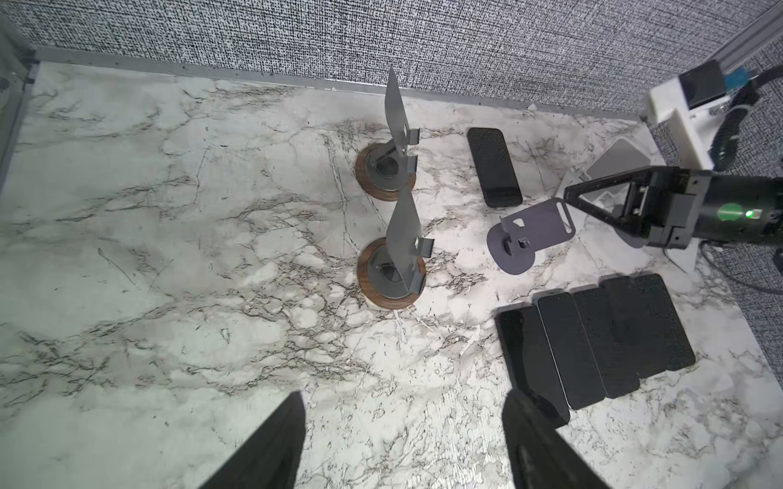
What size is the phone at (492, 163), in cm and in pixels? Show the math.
Actual size ≈ 14.8 cm
Edges: (481, 127), (506, 206)
Size in pixels = √((506 − 481)² + (206 − 127)²) = 83 px
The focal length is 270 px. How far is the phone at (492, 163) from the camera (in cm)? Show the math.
Distance from the camera = focal length × actual size ÷ size in pixels = 270 × 14.8 ÷ 83 = 48.1 cm
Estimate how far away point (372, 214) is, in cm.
39.2
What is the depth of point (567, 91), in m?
0.601
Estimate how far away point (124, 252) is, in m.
0.295
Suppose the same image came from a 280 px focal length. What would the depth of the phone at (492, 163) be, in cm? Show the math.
Distance from the camera = focal length × actual size ÷ size in pixels = 280 × 14.8 ÷ 83 = 49.9 cm
